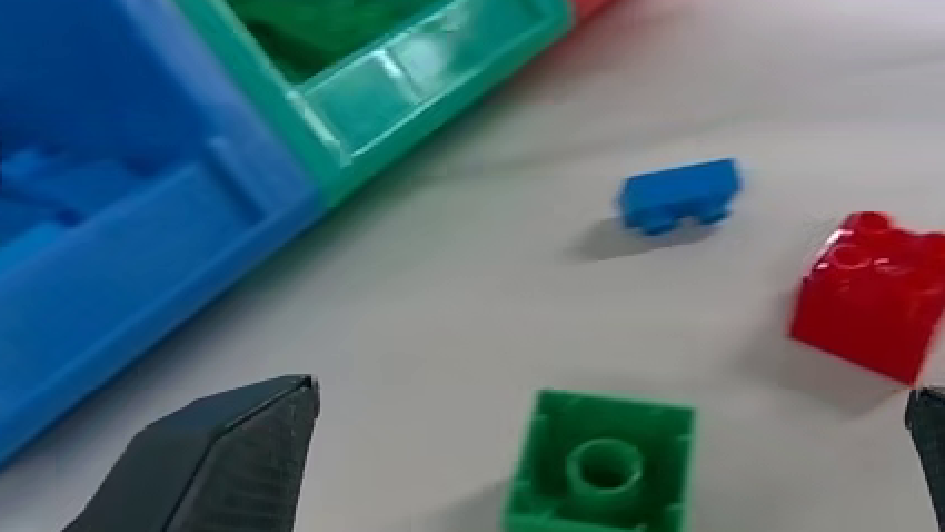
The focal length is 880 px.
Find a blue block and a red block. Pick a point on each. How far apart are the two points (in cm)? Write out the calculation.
Blue block: at (694, 192), depth ≈ 24.2 cm
Red block: at (881, 286), depth ≈ 20.1 cm
Offset across the image ≈ 4.7 cm
Depth offset = 24.2 - 20.1 = 4.1 cm
Distance = √(offset across the image² + depth offset²) = √(4.7² + 4.1²) = 6.2 cm
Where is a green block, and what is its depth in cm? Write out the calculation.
Position in the image: (594, 510)
Opposite edges: (513, 482), (685, 505)
Apparent size = √((685 - 513)² + (505 - 482)²) = 174 px
True size ≈ 3.2 cm
Depth = focal length × true size / apparent size = 880 × 3.2 / 174 = 16.2 cm
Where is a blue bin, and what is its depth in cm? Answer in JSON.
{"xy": [61, 176], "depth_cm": 24.3}
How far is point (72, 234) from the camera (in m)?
0.18
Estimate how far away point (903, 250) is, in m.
0.21
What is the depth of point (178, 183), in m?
0.20
